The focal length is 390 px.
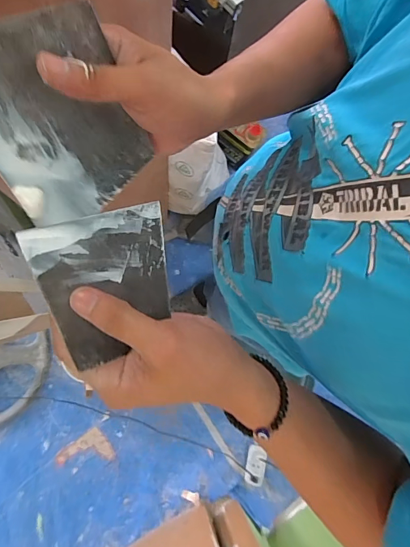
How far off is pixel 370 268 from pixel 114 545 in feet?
4.971

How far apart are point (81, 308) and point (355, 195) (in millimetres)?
200

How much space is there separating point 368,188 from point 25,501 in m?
1.602

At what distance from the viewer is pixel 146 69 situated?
0.210m

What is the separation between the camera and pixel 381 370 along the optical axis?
27.4 cm

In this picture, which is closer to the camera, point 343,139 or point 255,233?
point 343,139

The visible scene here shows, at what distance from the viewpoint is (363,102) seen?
27.1cm

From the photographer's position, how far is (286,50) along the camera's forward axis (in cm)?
32.8

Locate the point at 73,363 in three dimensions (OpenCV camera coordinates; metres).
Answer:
(-0.088, 0.055, 0.252)

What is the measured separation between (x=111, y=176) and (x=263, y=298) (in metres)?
0.198

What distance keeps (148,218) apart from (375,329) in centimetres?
16.4

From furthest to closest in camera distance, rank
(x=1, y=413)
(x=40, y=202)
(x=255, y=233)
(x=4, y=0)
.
(x=1, y=413)
(x=255, y=233)
(x=4, y=0)
(x=40, y=202)

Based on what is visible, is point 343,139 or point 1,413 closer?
point 343,139

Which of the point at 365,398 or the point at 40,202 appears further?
the point at 365,398

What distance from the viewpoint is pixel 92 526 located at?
1.447 meters

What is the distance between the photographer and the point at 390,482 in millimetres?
357

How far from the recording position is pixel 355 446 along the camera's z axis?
372 mm

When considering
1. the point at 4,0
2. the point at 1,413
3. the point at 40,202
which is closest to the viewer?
the point at 40,202

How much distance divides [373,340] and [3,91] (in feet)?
0.884

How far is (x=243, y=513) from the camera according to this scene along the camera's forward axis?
138.1 cm

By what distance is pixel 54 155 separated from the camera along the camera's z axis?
0.731 ft

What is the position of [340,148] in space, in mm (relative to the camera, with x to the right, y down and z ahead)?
(93, -93, 283)

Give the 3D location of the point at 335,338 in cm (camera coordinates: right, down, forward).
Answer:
(8.8, 4.0, 30.8)
